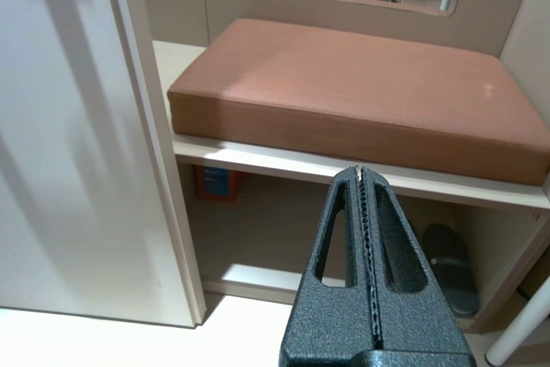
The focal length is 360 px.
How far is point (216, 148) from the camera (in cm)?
64.9
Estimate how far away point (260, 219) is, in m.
1.01
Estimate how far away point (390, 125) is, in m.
0.61
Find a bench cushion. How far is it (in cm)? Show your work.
Location: (355, 86)
Opposite edges: (184, 71), (545, 124)
Apparent span = √((545 - 184)² + (124 - 71)²) = 365 px
Physical span ≈ 66.5 cm
Depth = focal length · physical span / apparent span = 360 · 66.5 / 365 = 65.6 cm
